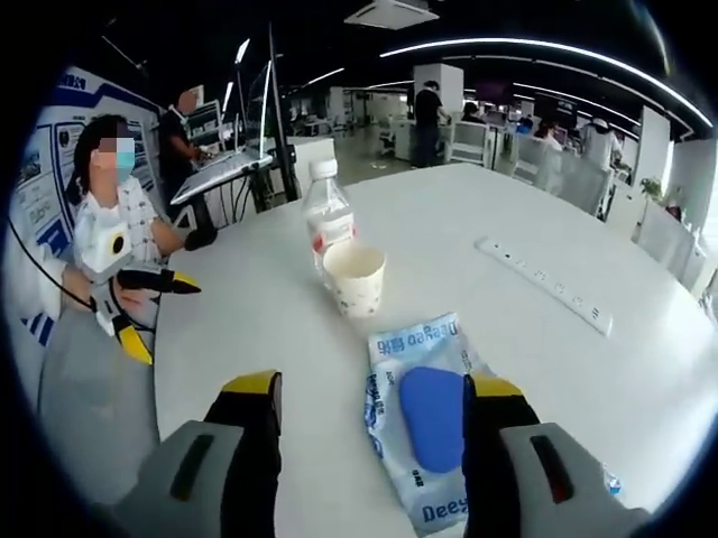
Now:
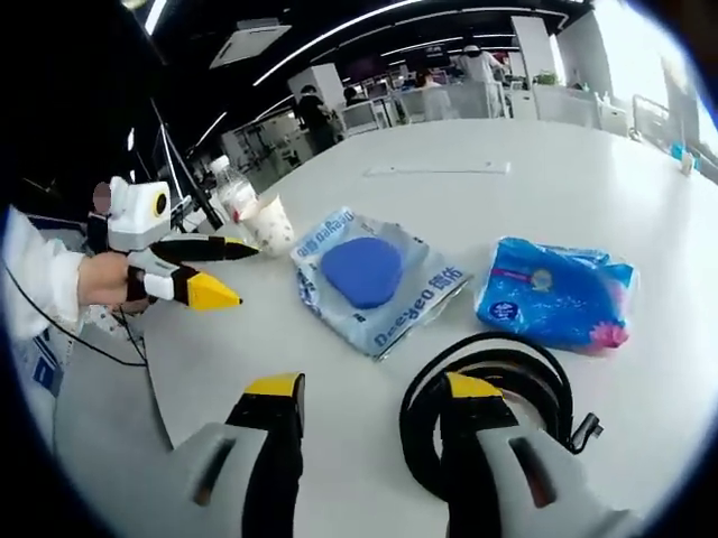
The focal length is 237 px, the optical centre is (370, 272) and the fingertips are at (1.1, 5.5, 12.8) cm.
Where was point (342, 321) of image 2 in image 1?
[401, 476]
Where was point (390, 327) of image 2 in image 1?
[441, 505]
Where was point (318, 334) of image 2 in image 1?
[371, 476]
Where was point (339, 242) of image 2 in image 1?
[429, 361]
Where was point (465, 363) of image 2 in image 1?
out of view
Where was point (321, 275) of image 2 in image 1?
[396, 396]
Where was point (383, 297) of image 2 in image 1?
[447, 467]
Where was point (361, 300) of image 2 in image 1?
[428, 463]
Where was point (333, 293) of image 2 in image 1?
[402, 431]
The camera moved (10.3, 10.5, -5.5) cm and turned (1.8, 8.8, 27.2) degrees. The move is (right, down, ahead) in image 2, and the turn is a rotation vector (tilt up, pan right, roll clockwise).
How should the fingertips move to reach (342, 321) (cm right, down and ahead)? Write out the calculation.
Same point in image 1: (401, 476)
Lens distortion: too large to triangulate
Depth ≈ 20.0 cm
Right of the camera = (x − centre x) × depth / focal length = (342 − 370) × 20.0 / 237 = -2.4 cm
Down from the camera = (y − centre y) × depth / focal length = (321 − 272) × 20.0 / 237 = 4.1 cm
Offset = (right, down, depth) − fingertips = (-2.4, 4.1, 20.0) − (1.1, 5.5, 12.8) = (-3.5, -1.4, 7.2) cm
Between the fingers? no
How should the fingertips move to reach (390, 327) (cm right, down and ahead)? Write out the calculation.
Same point in image 1: (441, 505)
Lens distortion: too large to triangulate
Depth ≈ 17.4 cm
Right of the camera = (x − centre x) × depth / focal length = (390 − 370) × 17.4 / 237 = 1.5 cm
Down from the camera = (y − centre y) × depth / focal length = (327 − 272) × 17.4 / 237 = 4.0 cm
Offset = (right, down, depth) − fingertips = (1.5, 4.0, 17.4) − (1.1, 5.5, 12.8) = (0.4, -1.5, 4.6) cm
Between the fingers? no
